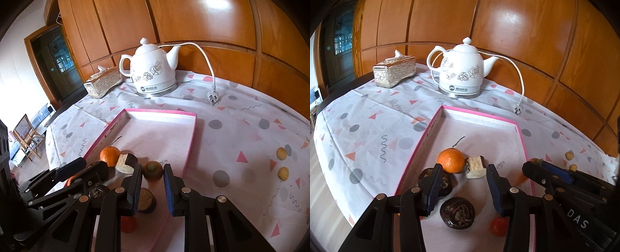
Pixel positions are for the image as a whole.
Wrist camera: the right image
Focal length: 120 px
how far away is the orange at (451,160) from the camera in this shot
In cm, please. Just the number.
15.9
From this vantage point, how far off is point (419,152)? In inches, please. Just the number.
7.1
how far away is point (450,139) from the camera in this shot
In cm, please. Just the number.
23.5
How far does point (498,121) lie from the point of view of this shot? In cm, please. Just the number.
27.9
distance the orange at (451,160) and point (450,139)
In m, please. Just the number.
0.080
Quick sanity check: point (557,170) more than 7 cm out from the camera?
Yes.
